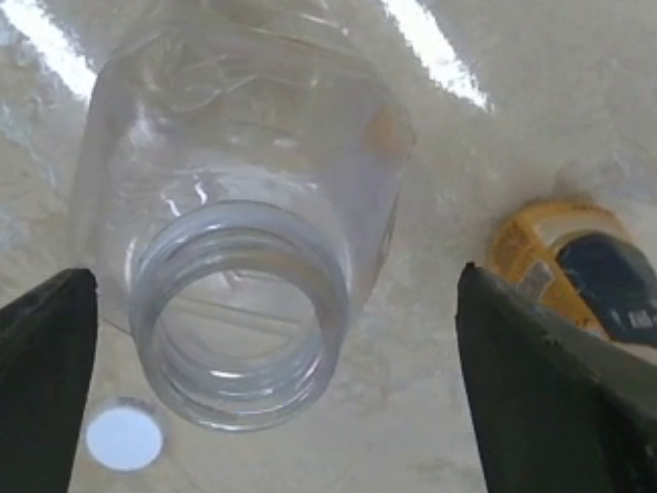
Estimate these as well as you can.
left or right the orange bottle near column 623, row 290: right
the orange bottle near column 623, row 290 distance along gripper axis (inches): 3.1
